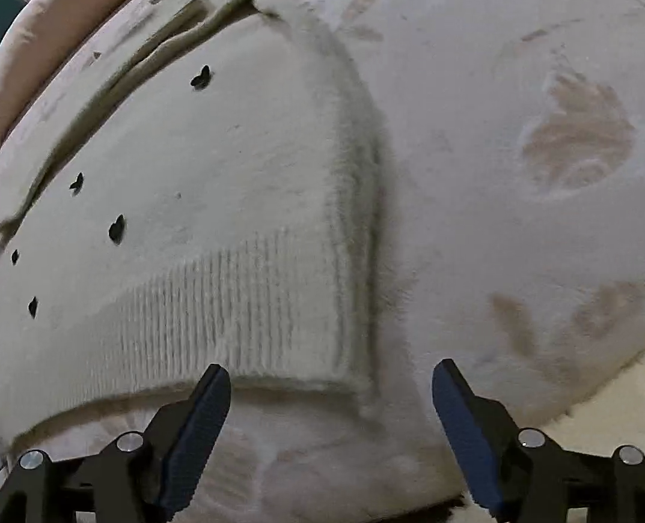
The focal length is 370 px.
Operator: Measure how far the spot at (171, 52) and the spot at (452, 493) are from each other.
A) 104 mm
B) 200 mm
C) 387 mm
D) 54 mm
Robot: C)
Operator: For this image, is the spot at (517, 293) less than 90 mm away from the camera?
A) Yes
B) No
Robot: B)
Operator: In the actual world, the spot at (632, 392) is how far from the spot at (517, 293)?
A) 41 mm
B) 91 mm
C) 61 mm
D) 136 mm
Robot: C)
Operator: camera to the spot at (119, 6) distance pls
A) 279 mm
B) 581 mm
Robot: B)
